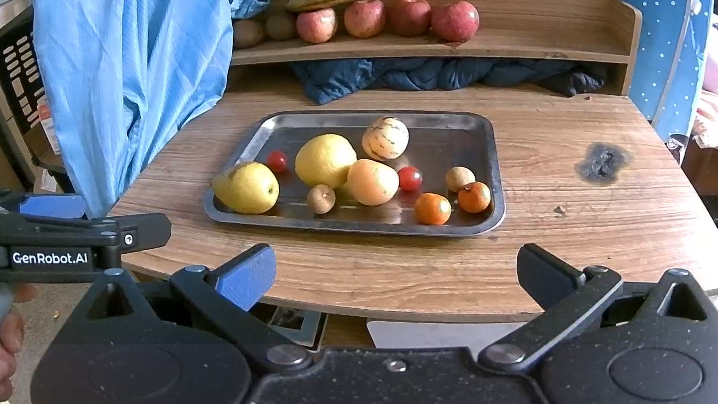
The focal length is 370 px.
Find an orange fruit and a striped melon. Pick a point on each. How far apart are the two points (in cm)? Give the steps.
Orange fruit: at (373, 182), depth: about 33.9 cm
Striped melon: at (386, 138), depth: about 38.9 cm
Difference in the image plane: about 4.4 cm
Depth difference = 38.9 - 33.9 = 5.0 cm
Distance = sqrt(difference in the image plane^2 + depth difference^2) = sqrt(4.4^2 + 5.0^2) = 6.7 cm
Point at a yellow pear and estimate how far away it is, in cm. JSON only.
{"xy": [247, 188], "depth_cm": 33.0}
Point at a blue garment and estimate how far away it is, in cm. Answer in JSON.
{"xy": [133, 23], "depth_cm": 37.6}
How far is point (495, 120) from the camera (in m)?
0.474
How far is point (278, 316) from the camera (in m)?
0.400
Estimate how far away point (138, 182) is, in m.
0.409
